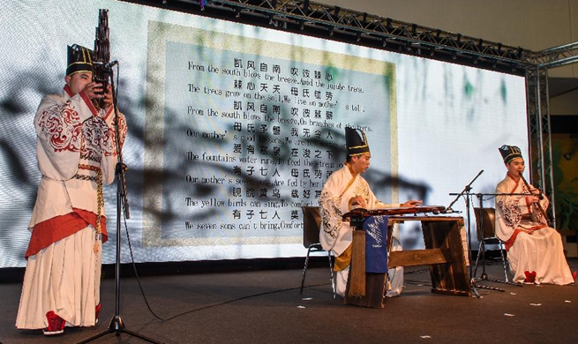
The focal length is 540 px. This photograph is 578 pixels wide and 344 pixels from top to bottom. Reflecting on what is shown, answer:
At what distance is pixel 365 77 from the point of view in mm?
6840

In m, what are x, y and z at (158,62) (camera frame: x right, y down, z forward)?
(-1.36, -1.14, 5.59)

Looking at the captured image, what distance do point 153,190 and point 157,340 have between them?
293cm

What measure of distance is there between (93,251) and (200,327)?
29.0 inches

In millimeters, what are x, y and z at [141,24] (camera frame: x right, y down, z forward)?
(-1524, -1529, 5547)

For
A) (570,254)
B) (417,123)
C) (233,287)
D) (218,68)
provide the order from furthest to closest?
(570,254) → (417,123) → (218,68) → (233,287)

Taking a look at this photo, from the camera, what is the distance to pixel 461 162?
7.37 meters

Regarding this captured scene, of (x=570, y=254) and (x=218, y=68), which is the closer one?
(x=218, y=68)

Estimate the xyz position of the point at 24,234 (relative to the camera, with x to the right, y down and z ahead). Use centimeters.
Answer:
(-240, 56, 487)

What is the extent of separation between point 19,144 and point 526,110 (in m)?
6.81

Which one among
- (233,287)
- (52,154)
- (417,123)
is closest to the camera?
(52,154)

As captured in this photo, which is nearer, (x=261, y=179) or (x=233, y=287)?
(x=233, y=287)

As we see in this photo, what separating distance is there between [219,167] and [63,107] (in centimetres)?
292

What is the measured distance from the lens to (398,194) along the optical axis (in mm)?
6840

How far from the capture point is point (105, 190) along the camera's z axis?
5.21 meters

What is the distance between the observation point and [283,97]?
20.5ft

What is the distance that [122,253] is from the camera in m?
5.33

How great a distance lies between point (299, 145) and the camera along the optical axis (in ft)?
20.6

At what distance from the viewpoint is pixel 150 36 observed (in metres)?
5.58

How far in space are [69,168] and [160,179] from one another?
2.61 m

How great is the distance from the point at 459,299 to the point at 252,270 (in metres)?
2.65

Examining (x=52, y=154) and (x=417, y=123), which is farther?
(x=417, y=123)

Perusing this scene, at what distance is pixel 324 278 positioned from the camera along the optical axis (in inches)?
219
